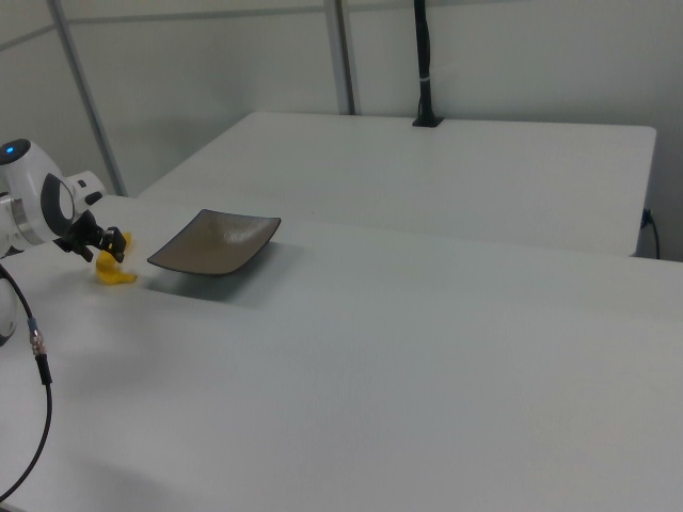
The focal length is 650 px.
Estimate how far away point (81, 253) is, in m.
1.36
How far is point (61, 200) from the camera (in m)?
1.10
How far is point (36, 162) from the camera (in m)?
1.10
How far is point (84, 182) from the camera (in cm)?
123.3
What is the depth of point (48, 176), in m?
1.11
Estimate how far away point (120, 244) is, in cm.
132.3
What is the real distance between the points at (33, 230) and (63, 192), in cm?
8.5
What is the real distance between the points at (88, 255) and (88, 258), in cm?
0.7
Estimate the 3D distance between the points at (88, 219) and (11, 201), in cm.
19.3
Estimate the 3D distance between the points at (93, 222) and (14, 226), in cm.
38.4
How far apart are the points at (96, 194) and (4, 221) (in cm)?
36.9
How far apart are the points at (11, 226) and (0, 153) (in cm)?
28.1
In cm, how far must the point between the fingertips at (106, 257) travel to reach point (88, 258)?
3.7
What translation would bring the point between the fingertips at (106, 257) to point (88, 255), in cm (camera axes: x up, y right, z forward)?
0.5, -3.7, -0.6
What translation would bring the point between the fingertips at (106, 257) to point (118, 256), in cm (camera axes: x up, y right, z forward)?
0.2, 3.6, -2.5
